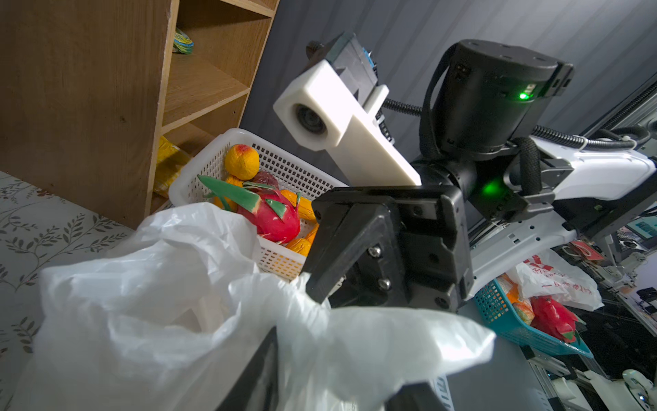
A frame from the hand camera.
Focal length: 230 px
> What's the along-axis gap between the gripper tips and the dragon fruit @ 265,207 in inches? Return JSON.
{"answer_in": 11.6}
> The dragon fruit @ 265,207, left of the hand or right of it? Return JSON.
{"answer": "left"}
